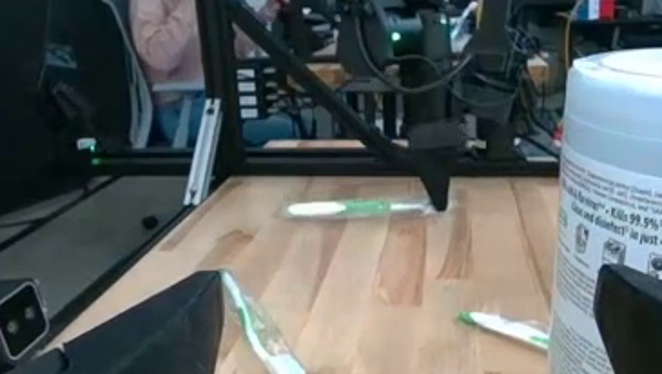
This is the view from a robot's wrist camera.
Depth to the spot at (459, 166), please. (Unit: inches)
About 30.0 inches.
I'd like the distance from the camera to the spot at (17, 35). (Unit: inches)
It's roughly 124.8 inches from the lens.
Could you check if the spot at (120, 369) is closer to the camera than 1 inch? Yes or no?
No
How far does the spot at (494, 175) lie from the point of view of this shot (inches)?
30.0 inches or so.
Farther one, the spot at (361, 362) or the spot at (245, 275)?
The spot at (245, 275) is farther.
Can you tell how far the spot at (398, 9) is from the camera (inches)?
That's 21.9 inches.
